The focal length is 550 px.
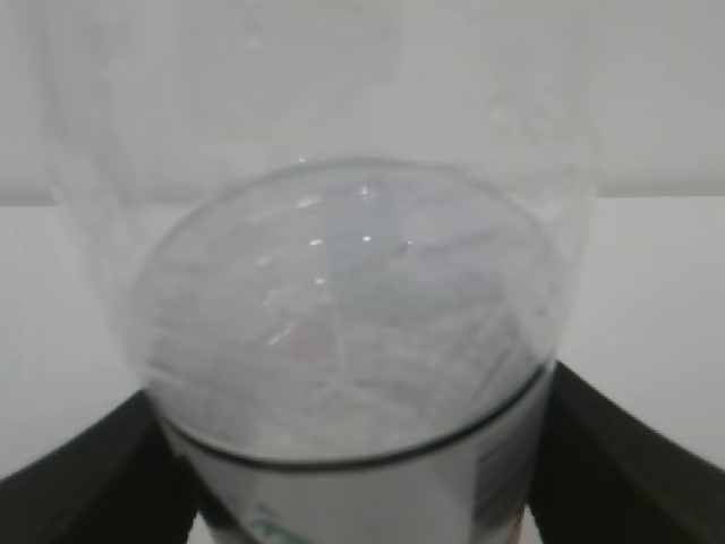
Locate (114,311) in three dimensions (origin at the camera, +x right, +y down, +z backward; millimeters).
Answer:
(-127, 30, -283)

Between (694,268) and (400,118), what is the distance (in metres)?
0.165

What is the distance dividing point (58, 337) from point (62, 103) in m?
0.152

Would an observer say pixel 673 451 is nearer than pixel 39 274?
Yes

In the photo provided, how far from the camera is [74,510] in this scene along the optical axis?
0.213 feet

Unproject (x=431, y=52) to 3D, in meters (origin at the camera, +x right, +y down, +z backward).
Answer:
(0.035, -0.105, -0.293)

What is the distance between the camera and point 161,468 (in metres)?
0.086

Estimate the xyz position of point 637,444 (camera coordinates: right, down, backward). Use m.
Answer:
(0.038, 0.027, -0.078)

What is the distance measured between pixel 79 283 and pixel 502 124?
25.0 cm

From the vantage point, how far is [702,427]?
189 mm

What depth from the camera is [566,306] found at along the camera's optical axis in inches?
9.79

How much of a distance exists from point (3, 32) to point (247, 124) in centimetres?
15.4

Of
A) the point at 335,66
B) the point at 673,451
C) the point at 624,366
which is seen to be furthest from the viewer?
the point at 335,66

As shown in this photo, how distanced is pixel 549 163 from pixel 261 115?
0.550ft

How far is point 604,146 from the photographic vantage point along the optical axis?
314mm

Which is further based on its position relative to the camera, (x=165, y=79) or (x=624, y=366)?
(x=165, y=79)

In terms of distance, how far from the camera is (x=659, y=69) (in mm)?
285

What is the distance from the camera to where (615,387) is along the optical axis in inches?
8.17

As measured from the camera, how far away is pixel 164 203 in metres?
0.337

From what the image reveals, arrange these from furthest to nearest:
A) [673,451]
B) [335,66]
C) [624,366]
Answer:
1. [335,66]
2. [624,366]
3. [673,451]

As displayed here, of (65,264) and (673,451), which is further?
(65,264)

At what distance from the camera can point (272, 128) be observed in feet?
1.052

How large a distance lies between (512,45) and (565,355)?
0.160m
